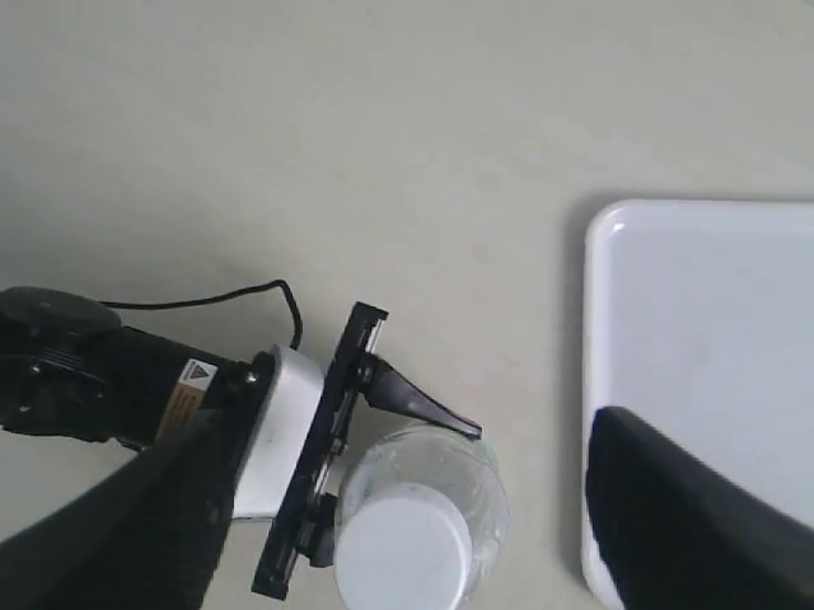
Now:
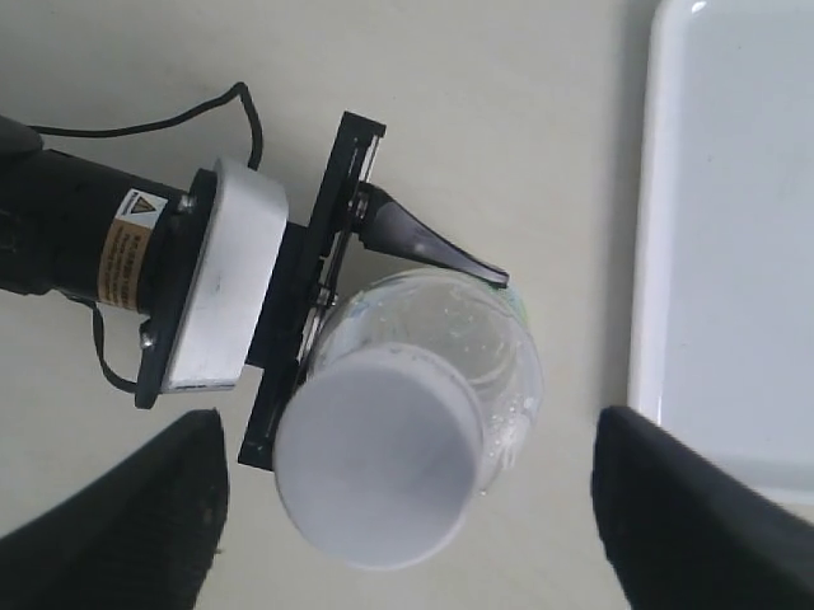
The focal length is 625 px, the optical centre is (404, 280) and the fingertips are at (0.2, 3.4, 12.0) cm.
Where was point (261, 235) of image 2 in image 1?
[304, 402]
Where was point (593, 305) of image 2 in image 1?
[549, 455]
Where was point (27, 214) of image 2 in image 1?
[109, 378]
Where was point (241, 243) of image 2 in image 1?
[289, 407]
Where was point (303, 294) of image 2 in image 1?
[321, 444]
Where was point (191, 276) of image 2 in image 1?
[250, 431]
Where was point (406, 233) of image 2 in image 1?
[402, 394]
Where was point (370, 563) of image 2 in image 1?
out of view
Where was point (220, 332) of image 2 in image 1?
[269, 475]
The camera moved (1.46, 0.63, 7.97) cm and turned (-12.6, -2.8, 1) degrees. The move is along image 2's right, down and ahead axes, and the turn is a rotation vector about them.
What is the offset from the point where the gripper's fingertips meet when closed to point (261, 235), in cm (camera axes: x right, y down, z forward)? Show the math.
In image 1: (304, 402)
Lens distortion: small
With the camera's turn undone = (304, 402) rotated by (12.6, 2.8, -1) degrees = (338, 264)
Shift in x = 338 - 261 = 77 px
Pixels from centre = 338 - 404 = -66 px
Depth = (focal length * move right - pixels from centre * move ahead) / shift = (625 * 1.46 - (-66) * 7.97) / 77 = (912.5 - (-526.02)) / 77 = 1438.52 / 77 = 18.7 cm
Right of the camera = (x - centre x) * depth / focal length = (261 - 404) * 18.7 / 625 = -4.3 cm
Down from the camera = (y - centre y) * depth / focal length = (235 - 280) * 18.7 / 625 = -1.3 cm
Offset = (right, down, depth) - fingertips = (-4.3, -1.3, 18.7) - (0.2, 3.4, 12.0) = (-4.5, -4.7, 6.7) cm
Would closing now pinch that exact spot? no
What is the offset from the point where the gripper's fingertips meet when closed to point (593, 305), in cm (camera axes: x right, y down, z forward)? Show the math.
In image 1: (549, 455)
Lens distortion: small, but the point shifts too little to triangulate reliably
Depth by eye: about 33.3 cm
Right of the camera = (x - centre x) * depth / focal length = (593 - 404) * 33.3 / 625 = 10.1 cm
Down from the camera = (y - centre y) * depth / focal length = (305 - 280) * 33.3 / 625 = 1.3 cm
Offset = (right, down, depth) - fingertips = (10.1, 1.3, 33.3) - (0.2, 3.4, 12.0) = (9.9, -2.1, 21.3) cm
Would closing now pinch that exact spot? no
